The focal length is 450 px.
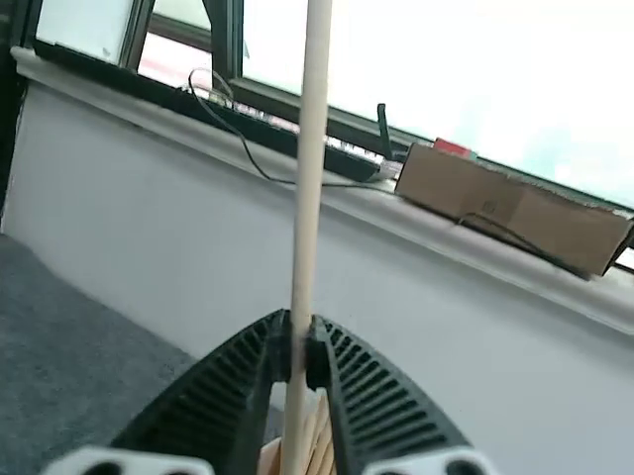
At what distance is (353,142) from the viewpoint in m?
0.79

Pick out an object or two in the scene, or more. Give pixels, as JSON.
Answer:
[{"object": "chopstick", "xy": [312, 189]}]

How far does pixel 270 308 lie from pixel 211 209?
129mm

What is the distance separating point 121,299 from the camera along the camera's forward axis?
565 mm

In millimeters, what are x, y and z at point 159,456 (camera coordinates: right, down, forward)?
(-27, 36, 73)

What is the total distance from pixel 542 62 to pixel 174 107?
0.51 metres

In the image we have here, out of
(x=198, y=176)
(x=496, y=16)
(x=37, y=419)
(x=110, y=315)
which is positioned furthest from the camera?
(x=496, y=16)

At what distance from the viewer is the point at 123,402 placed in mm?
430

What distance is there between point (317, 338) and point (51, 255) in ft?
2.02

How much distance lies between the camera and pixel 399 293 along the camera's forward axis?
427 millimetres

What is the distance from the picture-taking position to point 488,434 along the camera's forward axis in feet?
1.35

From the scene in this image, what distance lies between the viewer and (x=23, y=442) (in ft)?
1.15

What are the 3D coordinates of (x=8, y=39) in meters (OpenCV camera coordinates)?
(-0.382, -0.237, 0.528)

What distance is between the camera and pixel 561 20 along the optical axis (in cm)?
60.5

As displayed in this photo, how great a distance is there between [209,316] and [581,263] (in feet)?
1.25

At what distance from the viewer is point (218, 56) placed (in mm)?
844

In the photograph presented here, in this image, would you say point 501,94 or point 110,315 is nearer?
point 110,315

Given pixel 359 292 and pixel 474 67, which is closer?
pixel 359 292
